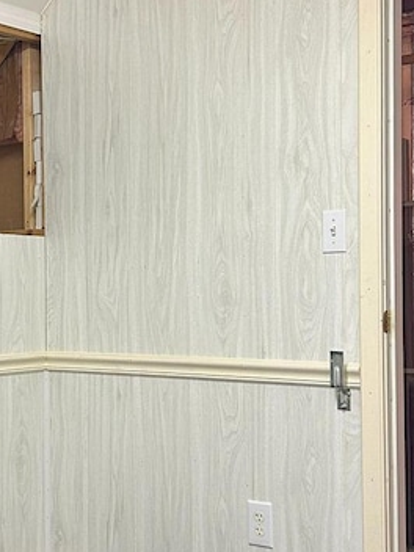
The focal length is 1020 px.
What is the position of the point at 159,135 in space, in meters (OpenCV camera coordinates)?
(-0.16, -0.47, 3.41)

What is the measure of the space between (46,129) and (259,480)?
148 centimetres

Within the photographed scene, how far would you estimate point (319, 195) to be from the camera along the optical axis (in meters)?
3.06

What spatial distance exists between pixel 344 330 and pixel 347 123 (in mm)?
603

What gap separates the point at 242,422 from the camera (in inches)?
126

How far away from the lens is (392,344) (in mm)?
2962

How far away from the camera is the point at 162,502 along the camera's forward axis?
11.1ft

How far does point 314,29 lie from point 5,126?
1232 millimetres

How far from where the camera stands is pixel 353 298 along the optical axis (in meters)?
3.00

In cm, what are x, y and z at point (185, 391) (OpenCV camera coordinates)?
(-7, 38, 333)

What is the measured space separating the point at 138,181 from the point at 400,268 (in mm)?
949

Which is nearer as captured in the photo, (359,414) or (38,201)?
(359,414)

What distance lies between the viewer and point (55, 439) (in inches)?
143

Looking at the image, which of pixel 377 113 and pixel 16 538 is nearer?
pixel 377 113

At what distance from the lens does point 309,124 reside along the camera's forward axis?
121 inches

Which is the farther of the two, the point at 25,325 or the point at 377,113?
the point at 25,325

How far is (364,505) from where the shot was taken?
297 centimetres

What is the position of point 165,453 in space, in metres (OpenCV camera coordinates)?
(-0.14, 0.59, 3.38)

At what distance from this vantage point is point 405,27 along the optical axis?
4.93 m

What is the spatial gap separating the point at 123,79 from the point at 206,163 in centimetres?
46

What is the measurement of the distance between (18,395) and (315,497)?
1117 mm
